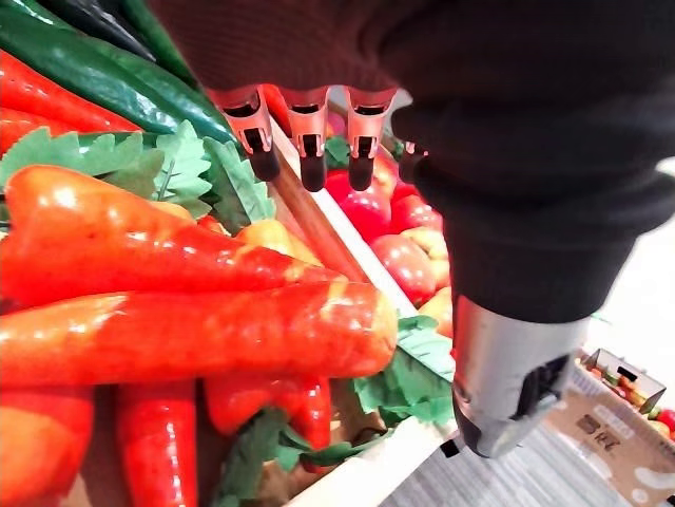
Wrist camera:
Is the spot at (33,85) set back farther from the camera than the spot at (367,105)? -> yes
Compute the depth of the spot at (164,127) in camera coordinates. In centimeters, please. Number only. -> 24
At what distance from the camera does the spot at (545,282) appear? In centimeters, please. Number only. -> 6
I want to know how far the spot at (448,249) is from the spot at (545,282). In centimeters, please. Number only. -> 2
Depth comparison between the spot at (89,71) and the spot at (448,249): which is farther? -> spot at (89,71)
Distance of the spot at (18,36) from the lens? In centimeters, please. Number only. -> 20
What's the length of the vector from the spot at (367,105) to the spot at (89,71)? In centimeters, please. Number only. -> 21
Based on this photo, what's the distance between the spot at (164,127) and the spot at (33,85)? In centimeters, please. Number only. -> 7
